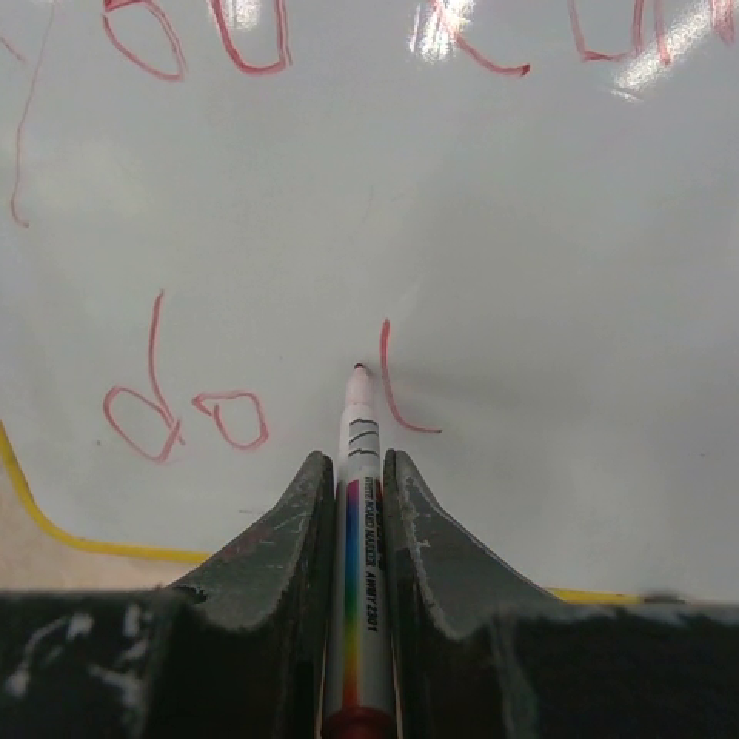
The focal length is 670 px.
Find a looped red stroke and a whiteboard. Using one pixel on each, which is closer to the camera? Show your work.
Looped red stroke: at (211, 411), depth ≈ 23.0 cm
Whiteboard: at (668, 214), depth ≈ 16.6 cm
Comparison: 16.6 < 23.0
Closer: whiteboard
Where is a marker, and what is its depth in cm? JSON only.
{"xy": [356, 693], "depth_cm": 8.5}
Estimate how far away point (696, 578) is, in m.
0.219
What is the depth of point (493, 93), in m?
0.161
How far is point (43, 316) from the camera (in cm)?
22.4
